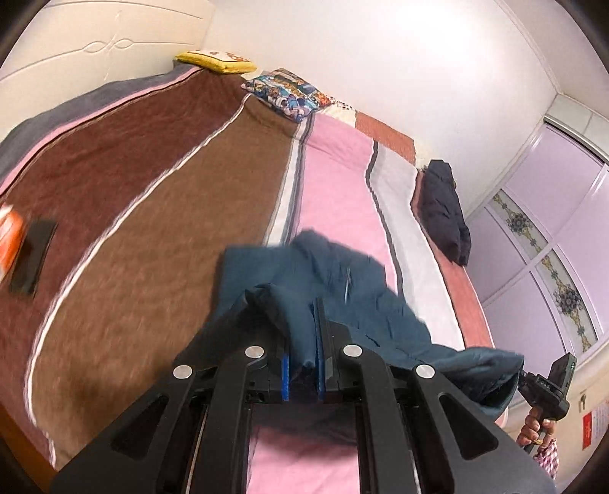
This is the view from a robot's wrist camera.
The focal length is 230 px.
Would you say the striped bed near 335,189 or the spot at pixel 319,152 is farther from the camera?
I think the spot at pixel 319,152.
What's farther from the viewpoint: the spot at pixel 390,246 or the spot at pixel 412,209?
The spot at pixel 412,209 sits farther back.
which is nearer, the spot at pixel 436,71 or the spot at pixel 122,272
I'd say the spot at pixel 122,272.
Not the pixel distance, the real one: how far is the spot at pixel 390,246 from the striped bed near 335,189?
It's about 276 mm.
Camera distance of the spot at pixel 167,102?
Close to 611 mm.
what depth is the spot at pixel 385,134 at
Maybe 1245 mm.
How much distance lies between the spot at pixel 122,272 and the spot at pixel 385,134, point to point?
They're about 1441 mm apart.
